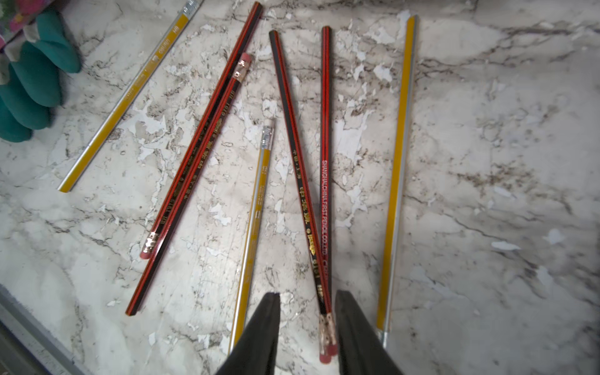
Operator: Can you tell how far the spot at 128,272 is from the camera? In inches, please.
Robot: About 6.2 inches.
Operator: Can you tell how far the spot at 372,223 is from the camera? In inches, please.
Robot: About 4.9 inches.
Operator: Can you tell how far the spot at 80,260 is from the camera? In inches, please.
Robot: About 6.6 inches.
